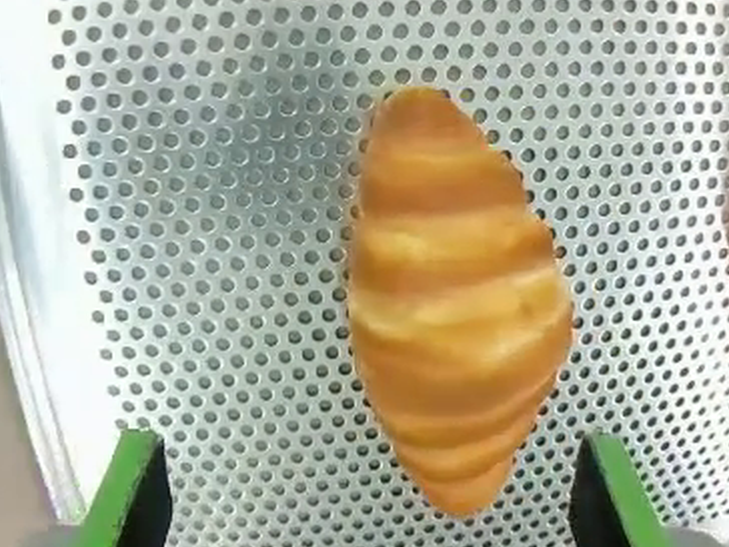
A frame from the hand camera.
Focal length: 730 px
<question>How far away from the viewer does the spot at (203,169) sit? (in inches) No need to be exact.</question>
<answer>I'd say 9in.</answer>
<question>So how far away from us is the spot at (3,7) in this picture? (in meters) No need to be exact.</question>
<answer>It's 0.19m away.</answer>
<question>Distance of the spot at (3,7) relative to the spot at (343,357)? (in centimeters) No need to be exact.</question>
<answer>Looks like 16cm.</answer>
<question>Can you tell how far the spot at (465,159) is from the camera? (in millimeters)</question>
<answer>I'd say 196mm.</answer>
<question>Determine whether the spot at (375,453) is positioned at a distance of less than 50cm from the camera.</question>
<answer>yes</answer>
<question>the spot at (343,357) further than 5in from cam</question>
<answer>yes</answer>
